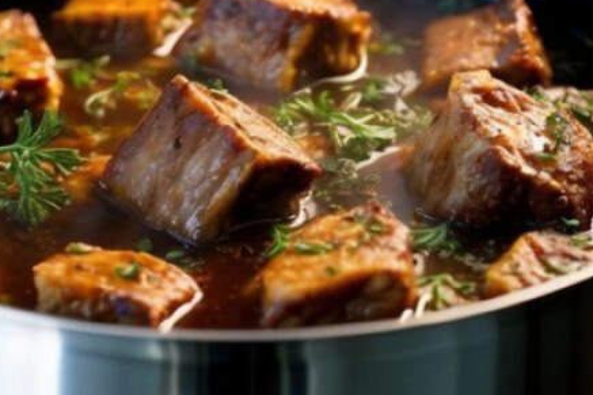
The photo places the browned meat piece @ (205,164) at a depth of 78.5 cm.
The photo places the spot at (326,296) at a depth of 73.5 cm.
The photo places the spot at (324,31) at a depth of 86.9 cm.
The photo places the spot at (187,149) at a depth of 78.9 cm.
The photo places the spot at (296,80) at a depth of 86.9 cm.
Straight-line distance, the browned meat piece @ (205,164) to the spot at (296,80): 9.1 cm.
